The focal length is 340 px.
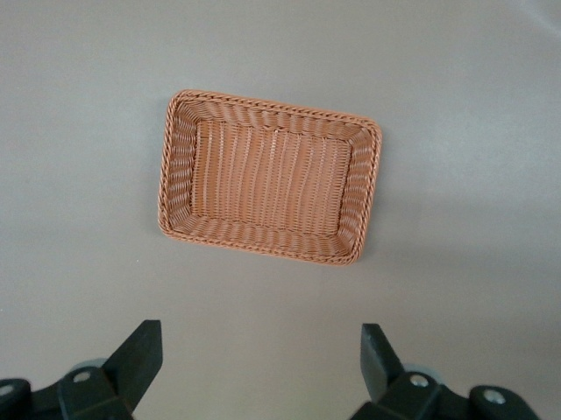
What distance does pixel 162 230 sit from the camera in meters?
0.568

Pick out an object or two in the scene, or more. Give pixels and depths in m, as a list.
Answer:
- brown basket [271,171]: 0.604 m

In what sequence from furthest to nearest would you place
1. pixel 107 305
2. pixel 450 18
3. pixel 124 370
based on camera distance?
1. pixel 107 305
2. pixel 450 18
3. pixel 124 370

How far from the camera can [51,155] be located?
61.0cm

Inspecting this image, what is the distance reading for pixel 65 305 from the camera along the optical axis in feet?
2.147

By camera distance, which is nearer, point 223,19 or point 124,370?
point 124,370

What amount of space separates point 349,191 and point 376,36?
0.264 m

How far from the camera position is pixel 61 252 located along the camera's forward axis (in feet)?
2.093

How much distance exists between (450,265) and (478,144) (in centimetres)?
22.2

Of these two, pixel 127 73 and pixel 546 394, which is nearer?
pixel 127 73

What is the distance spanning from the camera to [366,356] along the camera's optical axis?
13.9cm

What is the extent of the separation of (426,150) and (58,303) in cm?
74.7

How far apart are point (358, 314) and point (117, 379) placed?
58.0 centimetres

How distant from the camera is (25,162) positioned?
61.3cm

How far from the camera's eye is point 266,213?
0.616 metres

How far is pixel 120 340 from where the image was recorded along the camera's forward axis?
0.662 m

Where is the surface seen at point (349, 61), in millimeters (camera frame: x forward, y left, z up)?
(575, -112, 259)

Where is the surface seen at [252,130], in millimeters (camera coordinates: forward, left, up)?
(593, 55, 145)
